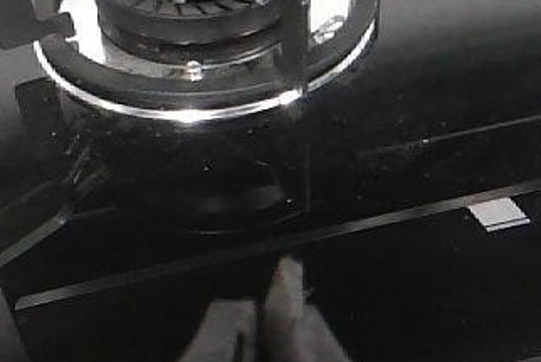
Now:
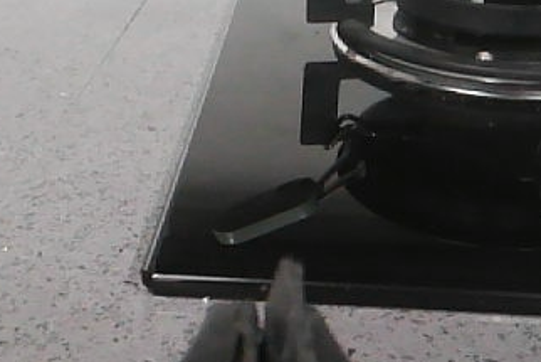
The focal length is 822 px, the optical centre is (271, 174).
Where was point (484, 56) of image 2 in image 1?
[192, 66]
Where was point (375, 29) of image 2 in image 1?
[79, 37]
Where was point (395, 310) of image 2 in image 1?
out of view
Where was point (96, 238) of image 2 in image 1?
out of view
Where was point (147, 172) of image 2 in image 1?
out of view
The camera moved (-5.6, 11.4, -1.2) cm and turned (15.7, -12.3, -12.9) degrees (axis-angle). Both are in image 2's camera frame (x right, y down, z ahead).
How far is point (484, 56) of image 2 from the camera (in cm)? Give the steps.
Match in image 1: (192, 66)
Lens distortion: small
With the camera's turn undone = (192, 66) rotated by (-15.7, 12.3, 12.9) degrees = (369, 297)
Shift in y = 297 - 56 = 241 px
Pixels from centre = 297 - 174 = 123 px
Depth = (focal length × move down - pixels from centre × move ahead) / shift = (822 × 11.4 - 123 × (-1.2)) / 241 = (9370.8 - (-147.6)) / 241 = 9518.4 / 241 = 39.5 cm
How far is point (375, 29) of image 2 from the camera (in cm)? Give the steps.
Match in image 1: (79, 37)
Lens distortion: small
With the camera's turn undone = (79, 37) rotated by (-15.7, 12.3, 12.9) degrees = (269, 245)
Shift in y = 245 - 29 = 216 px
Pixels from centre = 245 - 174 = 71 px
Depth = (focal length × move down - pixels from centre × move ahead) / shift = (822 × 11.4 - 71 × (-1.2)) / 216 = (9370.8 - (-85.2)) / 216 = 9456 / 216 = 43.8 cm
